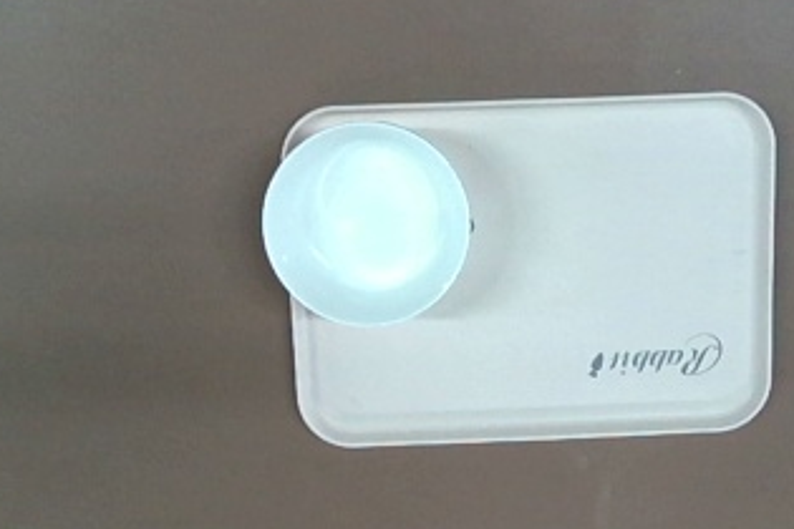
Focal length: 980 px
breadth of the white bowl seen at (364,215) (inches) = 4.7
camera depth of the white bowl seen at (364,215) (inches) = 23.5
